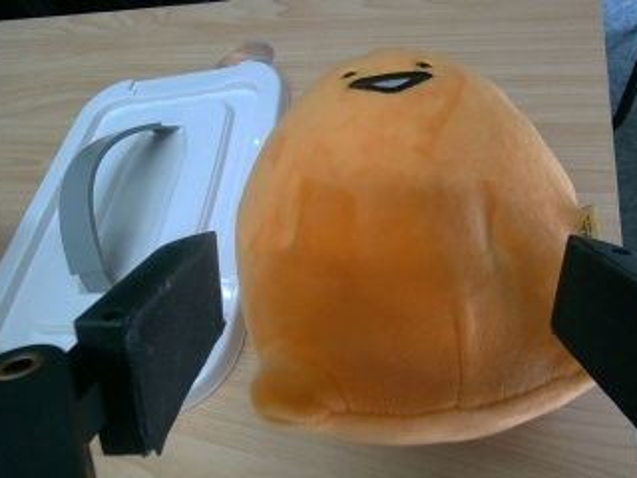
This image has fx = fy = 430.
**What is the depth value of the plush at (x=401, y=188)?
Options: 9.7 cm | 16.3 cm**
9.7 cm

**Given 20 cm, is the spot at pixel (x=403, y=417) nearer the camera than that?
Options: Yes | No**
Yes

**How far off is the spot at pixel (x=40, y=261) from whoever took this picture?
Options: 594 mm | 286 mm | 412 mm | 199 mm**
286 mm

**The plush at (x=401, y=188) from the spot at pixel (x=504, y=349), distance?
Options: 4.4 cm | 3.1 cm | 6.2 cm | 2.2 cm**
4.4 cm

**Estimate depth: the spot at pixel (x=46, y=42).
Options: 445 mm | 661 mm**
445 mm

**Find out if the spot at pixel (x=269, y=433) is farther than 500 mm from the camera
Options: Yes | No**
No

